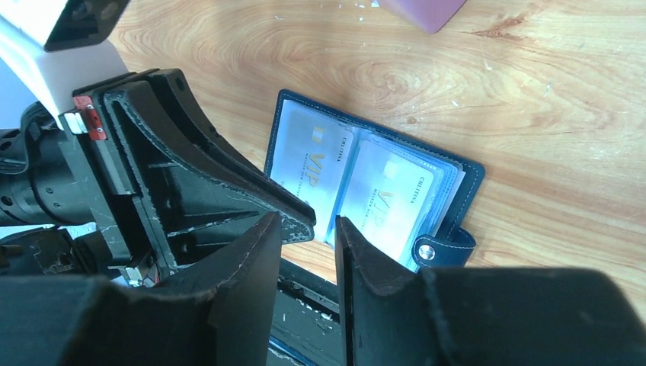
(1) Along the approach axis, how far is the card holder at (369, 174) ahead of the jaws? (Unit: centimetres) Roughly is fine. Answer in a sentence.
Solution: The forward offset of the card holder at (369, 174) from the gripper's fingertips along the tool axis is 6 centimetres.
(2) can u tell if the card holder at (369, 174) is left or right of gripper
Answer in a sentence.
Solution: For alignment with the card holder at (369, 174), the direction of travel is right.
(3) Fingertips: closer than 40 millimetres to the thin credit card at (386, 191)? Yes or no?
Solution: No
